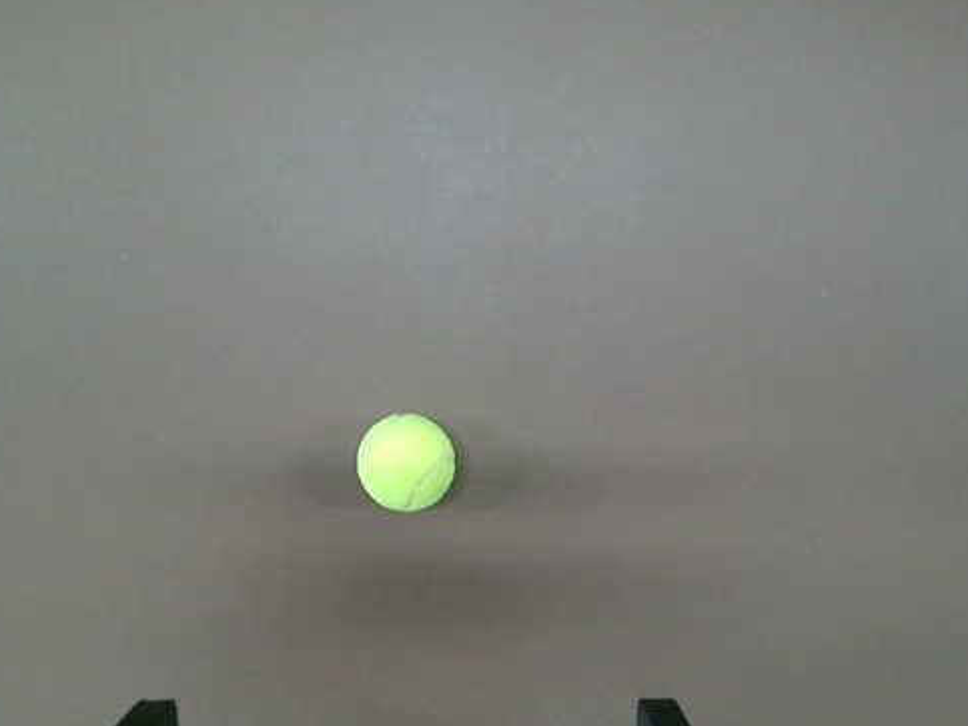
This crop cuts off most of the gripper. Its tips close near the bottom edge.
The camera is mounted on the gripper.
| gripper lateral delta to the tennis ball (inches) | left: 1.0 |
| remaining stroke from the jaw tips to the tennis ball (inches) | 13.6 |
